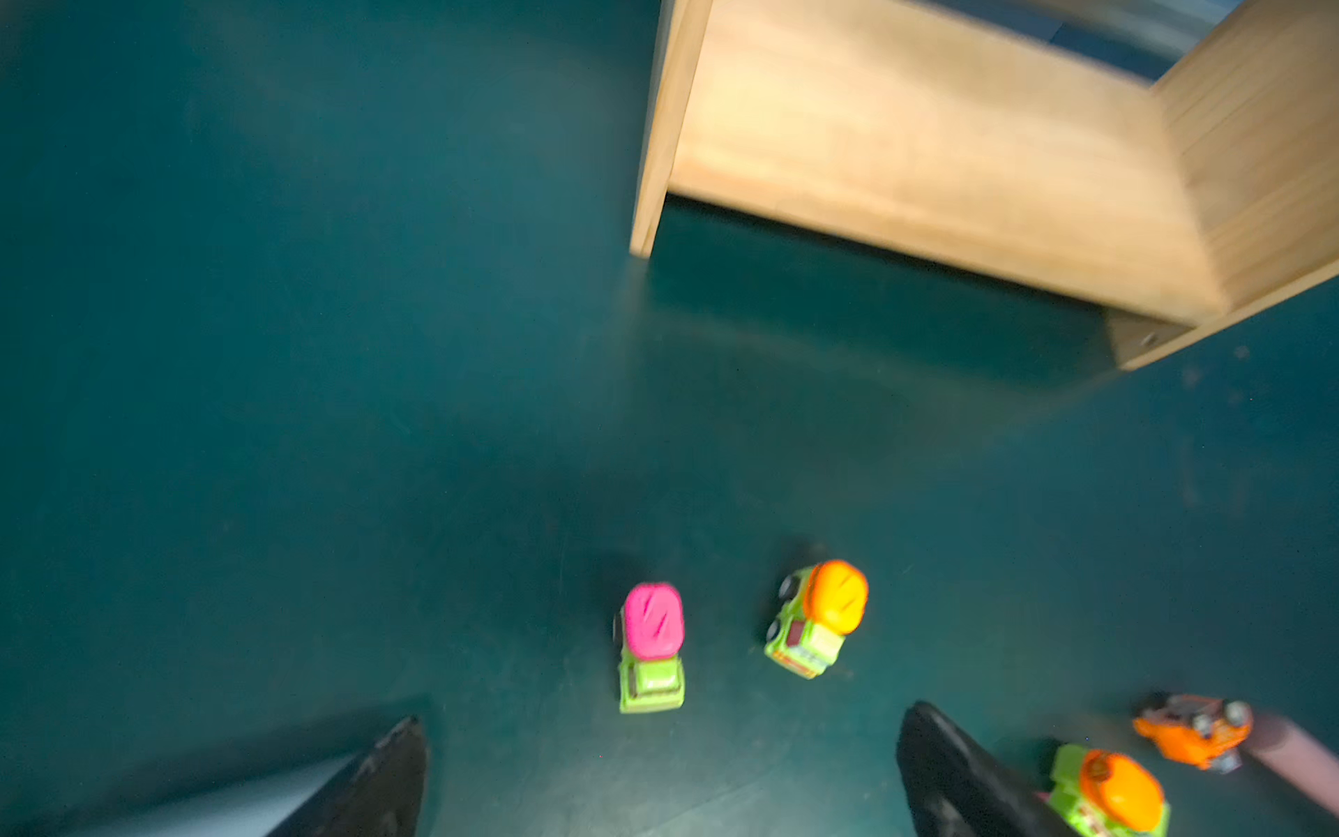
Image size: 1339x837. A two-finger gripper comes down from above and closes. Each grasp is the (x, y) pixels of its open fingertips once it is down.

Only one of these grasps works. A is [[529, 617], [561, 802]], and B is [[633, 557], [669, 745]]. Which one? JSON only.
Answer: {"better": "B", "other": "misses"}

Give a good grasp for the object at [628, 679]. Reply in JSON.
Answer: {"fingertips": [[596, 651], [693, 646]]}

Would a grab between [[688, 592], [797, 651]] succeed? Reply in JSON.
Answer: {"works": false, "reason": "finger_hits_object"}

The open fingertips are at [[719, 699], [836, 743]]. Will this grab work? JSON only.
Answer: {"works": false, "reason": "misses"}

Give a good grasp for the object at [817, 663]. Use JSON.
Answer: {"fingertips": [[764, 593], [845, 642]]}

